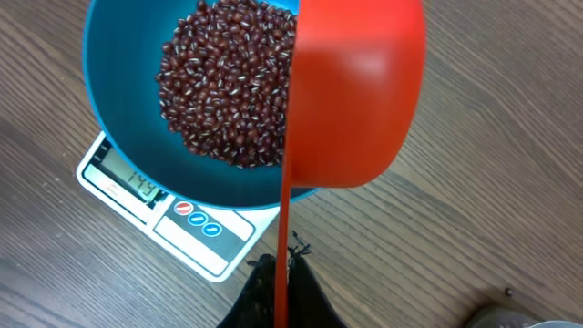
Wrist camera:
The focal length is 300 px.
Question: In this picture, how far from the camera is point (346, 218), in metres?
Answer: 0.261 m

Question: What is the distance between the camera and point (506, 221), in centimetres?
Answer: 26.6 cm

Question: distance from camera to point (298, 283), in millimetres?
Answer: 72 mm

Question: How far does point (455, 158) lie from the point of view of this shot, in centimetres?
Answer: 26.5 cm

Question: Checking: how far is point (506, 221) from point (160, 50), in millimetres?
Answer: 321 mm

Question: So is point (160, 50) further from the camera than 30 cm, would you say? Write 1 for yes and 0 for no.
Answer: 0

